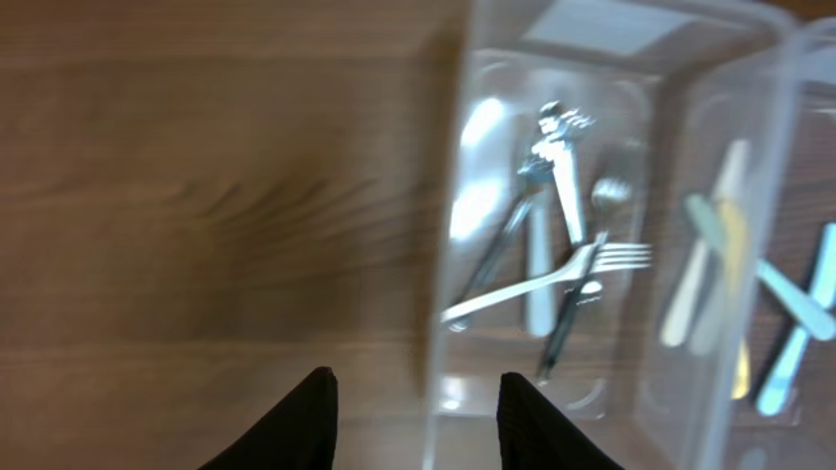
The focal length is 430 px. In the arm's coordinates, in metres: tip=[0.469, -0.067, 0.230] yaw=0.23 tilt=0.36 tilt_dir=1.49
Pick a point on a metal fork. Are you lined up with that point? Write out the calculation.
Metal fork: pixel (619, 256)
Going straight down, the gripper lands at: (382, 244)
Gap right in the image ≈ 0.197 m
Gap up in the image ≈ -0.011 m
Image right, in the arm's axes = (cos(yaw), sin(yaw)) = (cos(0.23), sin(0.23)) = (0.974, 0.228)
Image up, in the arm's axes = (-sin(yaw), cos(yaw)) = (-0.228, 0.974)
Move = gap right · image right + gap up · image up = 0.197 · (0.974, 0.228) + (-0.011) · (-0.228, 0.974) = (0.194, 0.034) m
Target = tip + move = (0.469, -0.067) + (0.194, 0.034) = (0.663, -0.033) m
Length of the move = √(0.194² + 0.034²) = 0.197 m
Lined up (within 0.02 m)? 0.197 ≥ 0.02, so no
